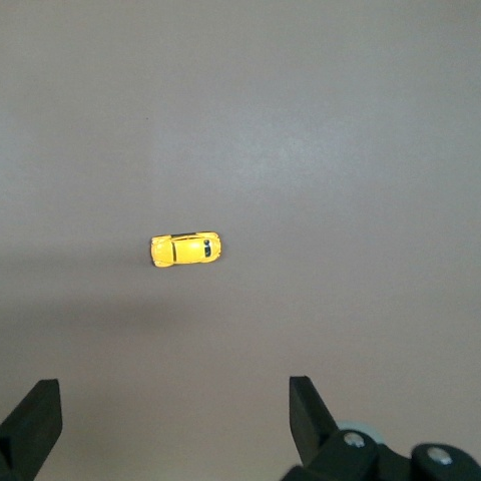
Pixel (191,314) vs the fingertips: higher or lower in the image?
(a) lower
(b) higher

b

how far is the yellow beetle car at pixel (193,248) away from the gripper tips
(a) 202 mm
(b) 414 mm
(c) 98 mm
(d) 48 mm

b

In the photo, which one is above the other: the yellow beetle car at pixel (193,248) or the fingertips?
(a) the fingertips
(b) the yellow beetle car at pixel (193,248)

b

